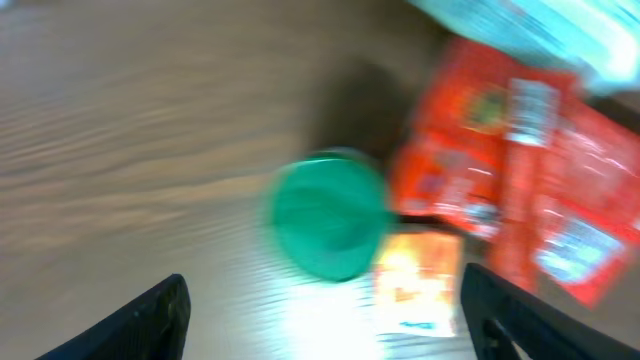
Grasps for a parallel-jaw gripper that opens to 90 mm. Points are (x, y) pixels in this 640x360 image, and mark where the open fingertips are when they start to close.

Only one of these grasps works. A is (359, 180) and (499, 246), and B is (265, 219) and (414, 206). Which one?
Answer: B

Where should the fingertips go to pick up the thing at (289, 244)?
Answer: [[267, 178], [402, 239]]

